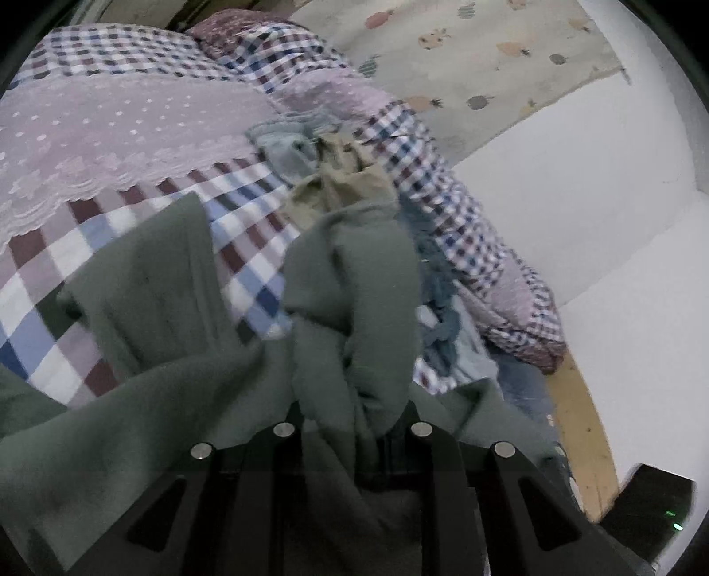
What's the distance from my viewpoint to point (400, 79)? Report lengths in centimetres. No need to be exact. 84
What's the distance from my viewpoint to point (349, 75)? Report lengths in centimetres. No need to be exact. 59
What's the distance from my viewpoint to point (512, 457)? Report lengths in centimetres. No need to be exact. 6
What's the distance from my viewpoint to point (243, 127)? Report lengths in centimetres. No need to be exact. 35
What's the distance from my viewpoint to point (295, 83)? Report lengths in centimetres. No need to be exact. 50
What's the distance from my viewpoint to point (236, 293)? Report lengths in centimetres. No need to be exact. 20
